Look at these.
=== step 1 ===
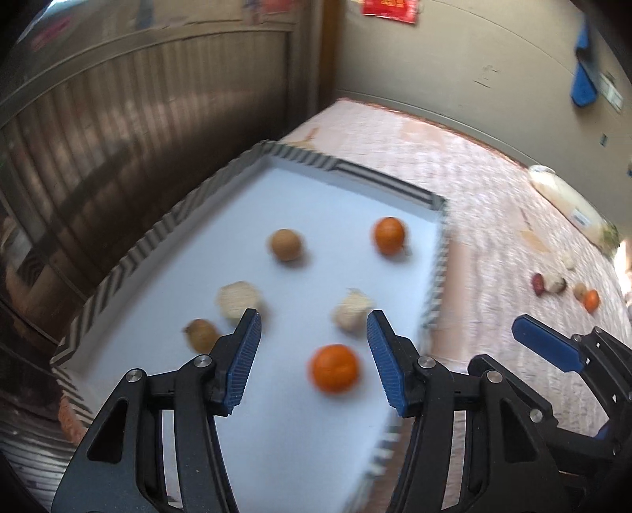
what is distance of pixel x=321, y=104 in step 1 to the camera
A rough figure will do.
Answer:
26 inches
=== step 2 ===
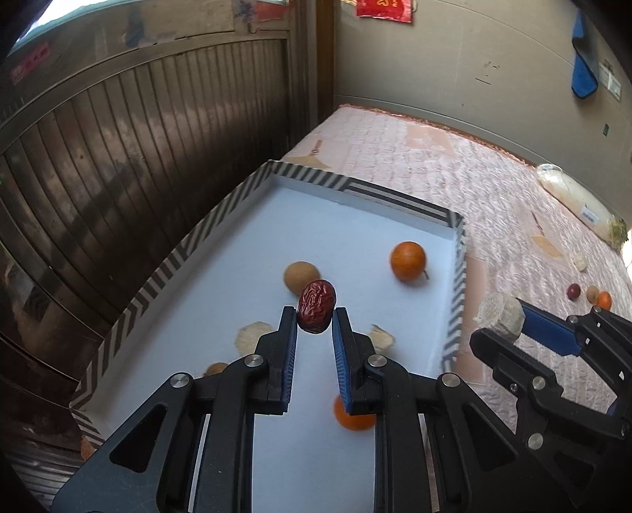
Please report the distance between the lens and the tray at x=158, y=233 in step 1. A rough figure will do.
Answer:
7 inches
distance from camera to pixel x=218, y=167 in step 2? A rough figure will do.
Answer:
15 inches
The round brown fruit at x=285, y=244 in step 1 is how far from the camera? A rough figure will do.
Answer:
7 inches
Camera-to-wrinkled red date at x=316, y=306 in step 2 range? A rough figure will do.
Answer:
5 inches
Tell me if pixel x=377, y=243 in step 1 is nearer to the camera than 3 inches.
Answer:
nope
